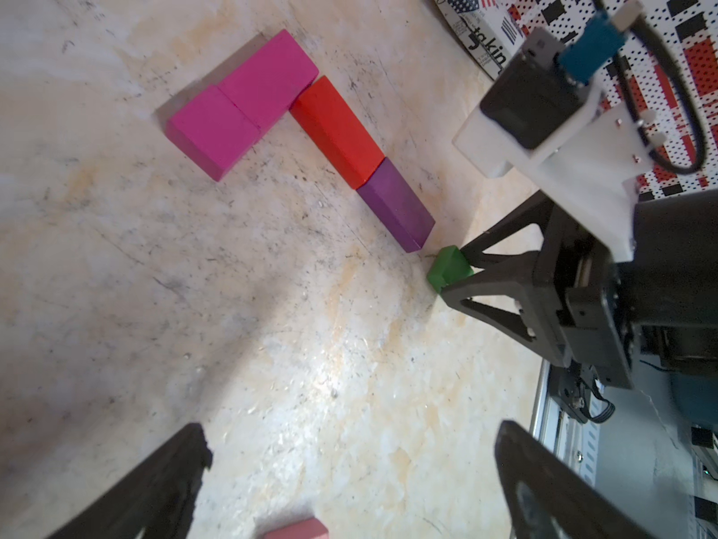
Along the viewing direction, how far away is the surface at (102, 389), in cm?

The estimated depth of the surface at (102, 389) from the camera is 11.5 cm.

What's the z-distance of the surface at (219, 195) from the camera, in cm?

Along the camera's viewing axis, the surface at (219, 195) is 15.0 cm out.

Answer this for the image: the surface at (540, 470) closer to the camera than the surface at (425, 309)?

yep

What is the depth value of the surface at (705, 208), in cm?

The z-distance from the camera to the surface at (705, 208) is 13.6 cm.

